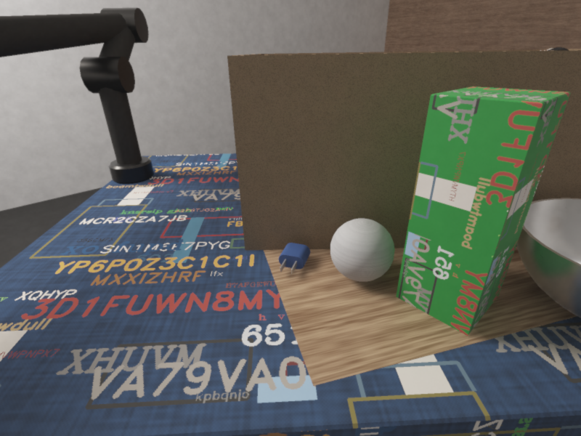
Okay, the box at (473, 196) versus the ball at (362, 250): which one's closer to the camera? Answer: The box
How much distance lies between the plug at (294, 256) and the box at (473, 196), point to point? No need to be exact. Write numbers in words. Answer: Nineteen centimetres
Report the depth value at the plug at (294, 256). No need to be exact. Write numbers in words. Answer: Thirty-seven centimetres
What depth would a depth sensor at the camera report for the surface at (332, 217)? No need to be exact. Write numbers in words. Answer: Thirty-nine centimetres
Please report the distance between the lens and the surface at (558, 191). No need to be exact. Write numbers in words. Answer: Thirty-seven centimetres
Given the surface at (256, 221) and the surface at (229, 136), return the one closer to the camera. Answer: The surface at (256, 221)
